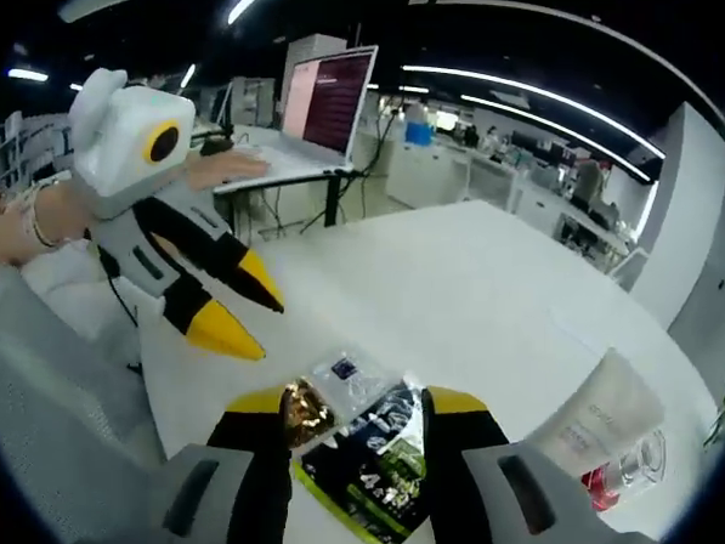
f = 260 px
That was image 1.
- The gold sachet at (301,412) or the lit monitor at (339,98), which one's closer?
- the gold sachet
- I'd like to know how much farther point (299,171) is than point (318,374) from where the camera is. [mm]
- 160 millimetres
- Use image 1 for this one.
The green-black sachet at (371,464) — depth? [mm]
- 176 millimetres
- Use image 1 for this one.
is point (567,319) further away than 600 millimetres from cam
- no
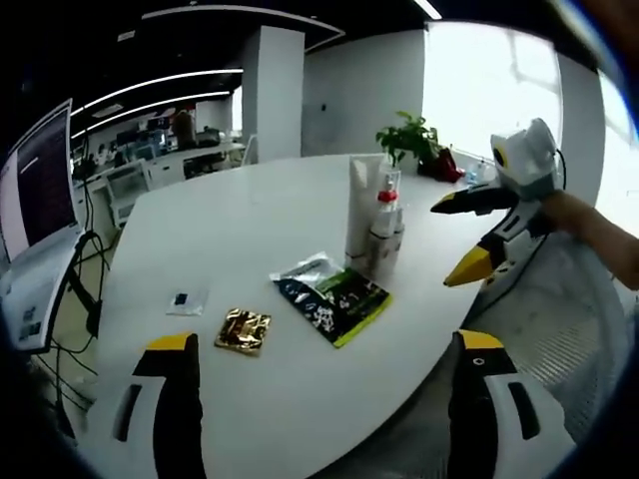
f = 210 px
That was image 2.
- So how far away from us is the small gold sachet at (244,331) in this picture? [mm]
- 238 millimetres
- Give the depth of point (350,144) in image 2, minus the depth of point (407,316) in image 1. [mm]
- 2607 millimetres
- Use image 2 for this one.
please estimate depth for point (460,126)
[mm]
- 1767 millimetres
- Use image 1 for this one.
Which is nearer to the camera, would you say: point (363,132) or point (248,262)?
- point (248,262)
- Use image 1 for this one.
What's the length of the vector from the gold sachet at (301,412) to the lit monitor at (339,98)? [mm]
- 519 millimetres
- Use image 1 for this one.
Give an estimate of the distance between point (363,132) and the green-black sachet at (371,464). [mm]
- 3623 millimetres
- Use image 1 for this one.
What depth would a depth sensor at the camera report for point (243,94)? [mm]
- 3913 millimetres
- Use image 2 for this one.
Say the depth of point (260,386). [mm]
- 178 millimetres
